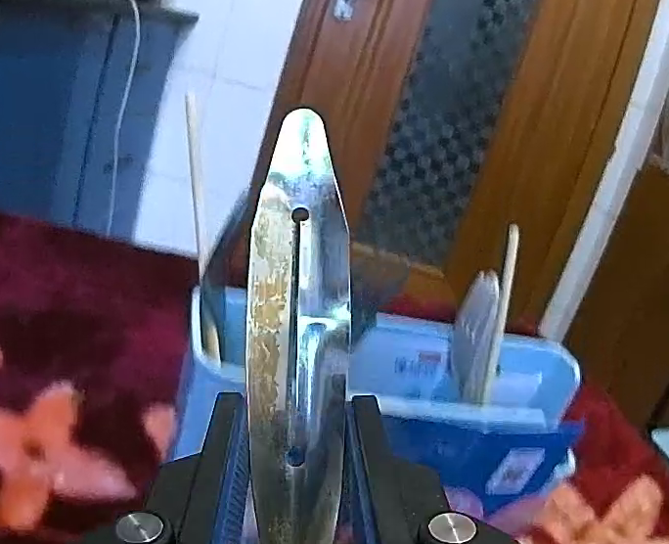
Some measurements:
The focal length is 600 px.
Seen from the camera, pixel [169, 182] lies further off than pixel [464, 1] by about twenty-four centimetres.
The distance from the camera to pixel [132, 122] is one hundred thirty-five centimetres.
Ranking pixel [413, 252] and pixel [609, 315] by depth, the farther comes out as pixel [413, 252].
Pixel [606, 114] has a depth from the camera of one hundred forty-two centimetres.
The camera depth at pixel [54, 208] is one hundred eleven centimetres.
